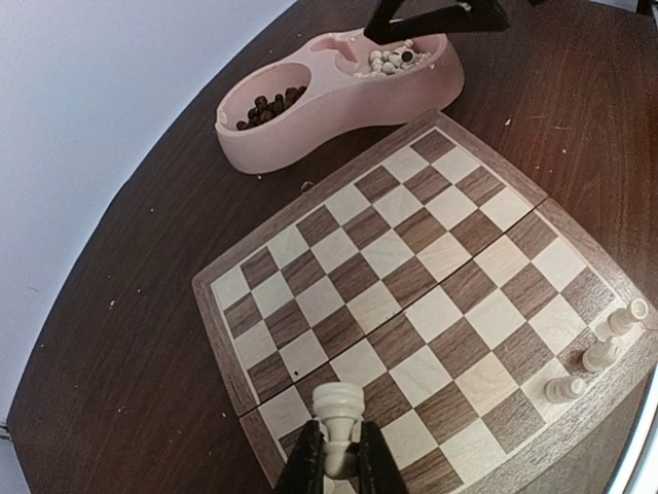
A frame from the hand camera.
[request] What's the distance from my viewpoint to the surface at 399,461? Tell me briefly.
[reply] 18.7 cm from the camera.
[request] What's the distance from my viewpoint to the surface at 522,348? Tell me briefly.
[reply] 19.2 cm from the camera.
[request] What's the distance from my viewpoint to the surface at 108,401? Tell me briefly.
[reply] 31.4 cm from the camera.
